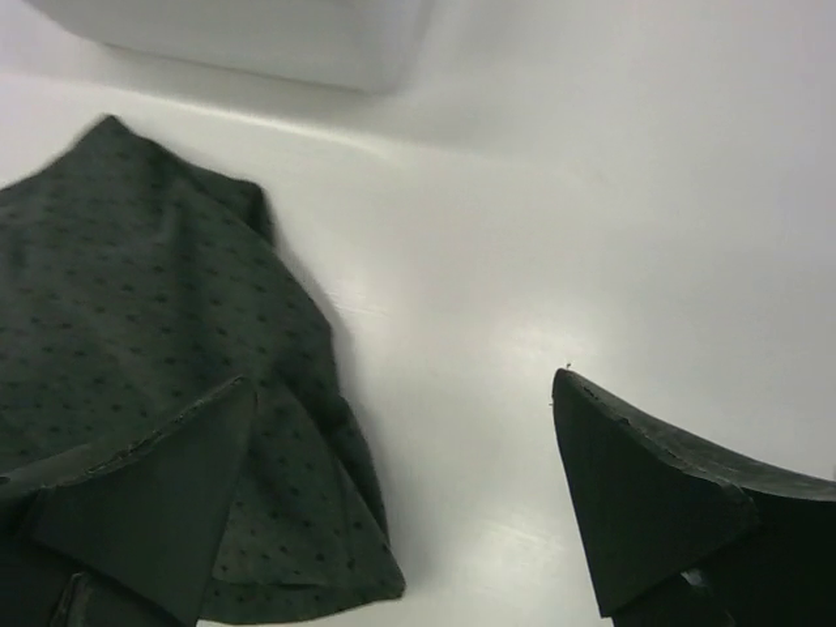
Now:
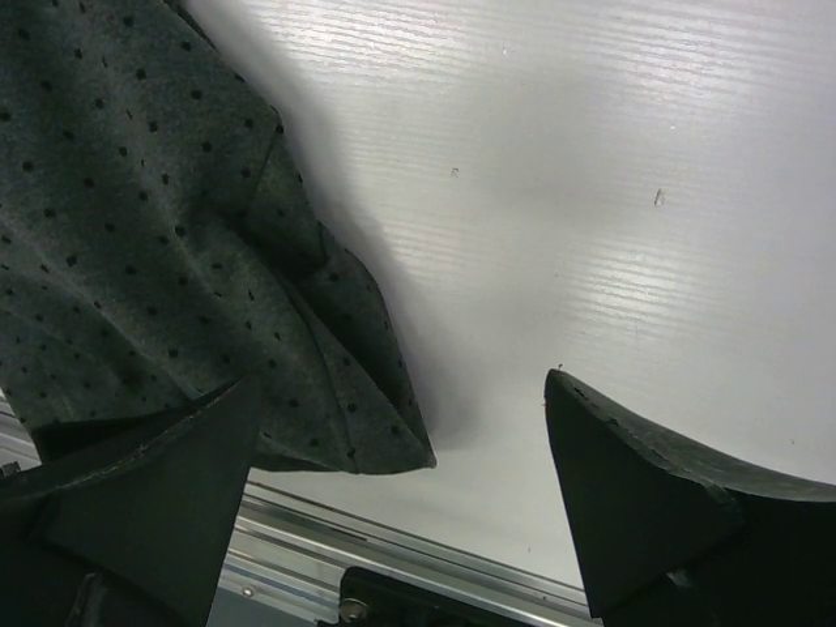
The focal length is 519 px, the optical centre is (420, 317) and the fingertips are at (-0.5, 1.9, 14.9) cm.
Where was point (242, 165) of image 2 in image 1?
[306, 350]
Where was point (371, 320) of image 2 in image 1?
[369, 469]
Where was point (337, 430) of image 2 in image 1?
[342, 544]
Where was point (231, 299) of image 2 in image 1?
[282, 438]
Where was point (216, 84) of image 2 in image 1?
[304, 304]
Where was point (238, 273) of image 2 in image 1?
[291, 419]
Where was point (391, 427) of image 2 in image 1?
[382, 545]
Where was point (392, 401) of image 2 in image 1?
[381, 529]
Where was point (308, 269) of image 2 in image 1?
[335, 423]
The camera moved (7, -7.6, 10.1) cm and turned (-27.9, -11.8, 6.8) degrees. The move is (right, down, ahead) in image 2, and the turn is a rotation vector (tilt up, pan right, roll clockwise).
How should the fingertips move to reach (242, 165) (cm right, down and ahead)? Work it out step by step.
In image 1: (306, 350)
Lens distortion: small
With the camera's turn undone = (306, 350) rotated by (27.9, 11.8, -6.8) degrees = (400, 93)
Shift in x = 400 - 242 = 158 px
Pixels from centre = 400 - 420 = -20 px
Depth = (focal length · move right - pixels from centre · move ahead) / shift = (519 · 7 - (-20) · 10.1) / 158 = (3633 - (-202)) / 158 = 3835 / 158 = 24.3 cm
Right of the camera ≈ -8.4 cm
Down from the camera ≈ -7.2 cm
From the fingertips = (right, down, depth) - fingertips = (-8.4, -7.2, 24.3) - (-0.5, 1.9, 14.9) = (-7.9, -9.1, 9.4) cm
Between the fingers? no
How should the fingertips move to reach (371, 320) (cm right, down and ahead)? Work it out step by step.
In image 1: (369, 469)
Lens distortion: small
With the camera's turn undone = (369, 469) rotated by (27.9, 11.8, -6.8) degrees = (481, 209)
Shift in y = 209 - 320 = -111 px
Pixels from centre = 209 - 317 = -108 px
Depth = (focal length · move down - pixels from centre · move ahead) / shift = (519 · (-7.6) - (-108) · 10.1) / (-111) = (-3944.4 - (-1090.8)) / (-111) = -2853.6 / (-111) = 25.7 cm
Right of the camera = (x - centre x) · depth / focal length = (371 - 420) · 25.7 / 519 = -2.4 cm
Down from the camera = (y - centre y) · depth / focal length = (320 - 317) · 25.7 / 519 = 0.1 cm
From the fingertips = (right, down, depth) - fingertips = (-2.4, 0.1, 25.7) - (-0.5, 1.9, 14.9) = (-1.9, -1.8, 10.8) cm
Between the fingers? no
